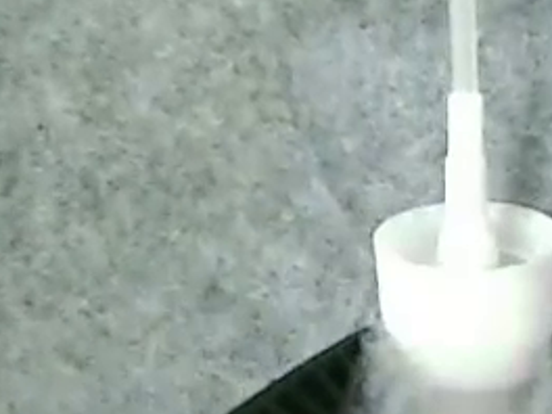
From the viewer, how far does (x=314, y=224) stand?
134 mm

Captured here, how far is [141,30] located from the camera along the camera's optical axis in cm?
13.5

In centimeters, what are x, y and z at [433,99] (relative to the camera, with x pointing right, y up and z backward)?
(2.0, 1.4, -12.1)

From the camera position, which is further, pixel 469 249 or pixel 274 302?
pixel 274 302

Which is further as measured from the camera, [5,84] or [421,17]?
[5,84]

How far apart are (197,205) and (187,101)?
0.01 metres

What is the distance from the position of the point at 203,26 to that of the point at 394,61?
0.03m

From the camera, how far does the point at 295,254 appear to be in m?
0.14

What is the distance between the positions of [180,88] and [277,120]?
0.048 ft

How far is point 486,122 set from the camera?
0.392 ft

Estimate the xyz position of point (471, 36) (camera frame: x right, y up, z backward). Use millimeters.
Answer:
(24, 22, -117)

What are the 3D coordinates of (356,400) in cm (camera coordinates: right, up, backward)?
(1.0, -2.5, -12.0)

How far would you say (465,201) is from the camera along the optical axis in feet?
0.36

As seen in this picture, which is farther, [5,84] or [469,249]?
[5,84]

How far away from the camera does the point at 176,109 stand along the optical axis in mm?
137

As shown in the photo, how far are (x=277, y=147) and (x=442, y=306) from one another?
3.6 centimetres

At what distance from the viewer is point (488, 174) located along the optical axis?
4.78 inches

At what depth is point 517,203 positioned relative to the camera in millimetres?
121

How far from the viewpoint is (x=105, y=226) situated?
0.484ft
